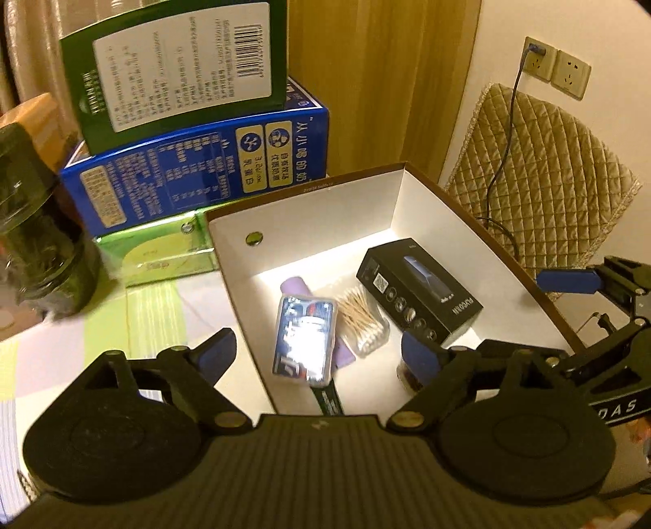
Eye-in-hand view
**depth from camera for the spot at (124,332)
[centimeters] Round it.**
31 cm.

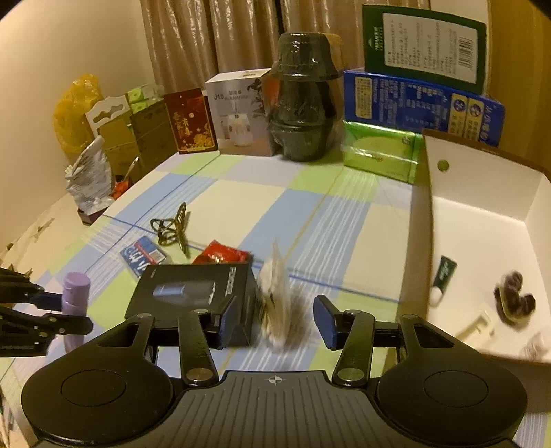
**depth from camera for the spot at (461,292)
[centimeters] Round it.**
24 cm.

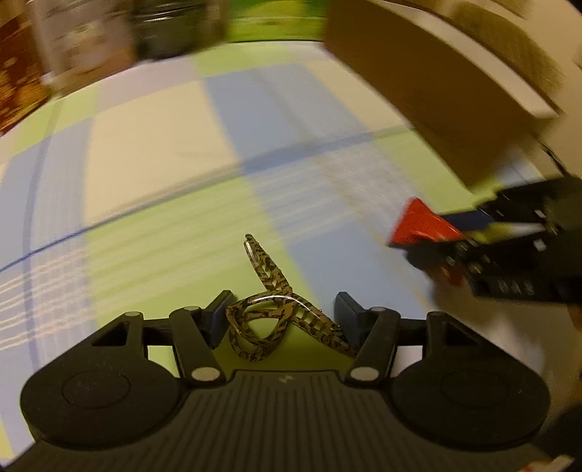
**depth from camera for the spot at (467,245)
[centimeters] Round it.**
15 cm.

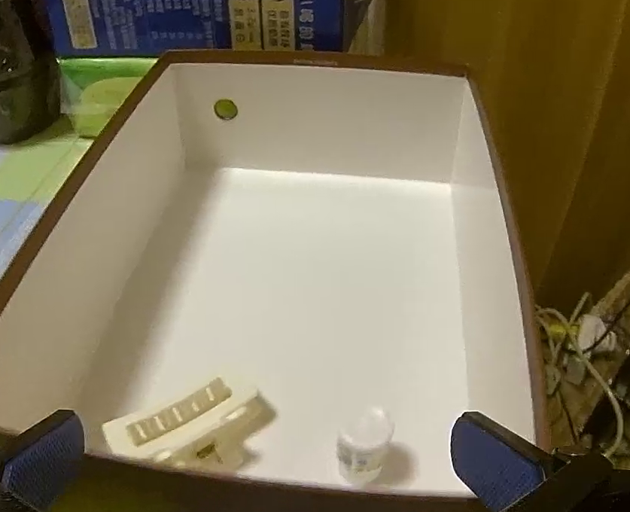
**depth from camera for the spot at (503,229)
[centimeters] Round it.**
29 cm.

